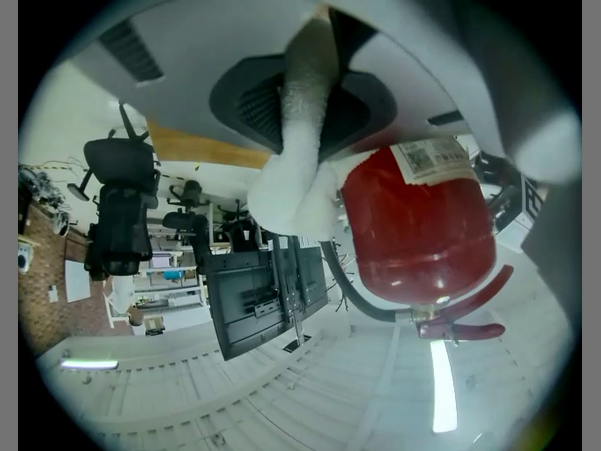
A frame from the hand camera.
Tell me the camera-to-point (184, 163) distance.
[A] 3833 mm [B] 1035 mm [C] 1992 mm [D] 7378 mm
[B]
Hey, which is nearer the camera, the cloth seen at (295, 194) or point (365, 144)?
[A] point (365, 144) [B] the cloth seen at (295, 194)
[A]
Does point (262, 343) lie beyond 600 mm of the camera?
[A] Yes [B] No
[A]
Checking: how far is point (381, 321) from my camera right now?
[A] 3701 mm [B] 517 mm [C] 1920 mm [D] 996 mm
[C]
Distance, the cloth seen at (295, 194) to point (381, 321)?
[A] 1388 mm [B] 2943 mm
[B]
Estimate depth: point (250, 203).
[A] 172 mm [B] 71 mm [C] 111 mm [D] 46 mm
[C]
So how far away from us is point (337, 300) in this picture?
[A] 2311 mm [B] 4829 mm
[A]
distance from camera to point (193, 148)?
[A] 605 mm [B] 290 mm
[B]
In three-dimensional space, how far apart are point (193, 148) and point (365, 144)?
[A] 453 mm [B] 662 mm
[A]
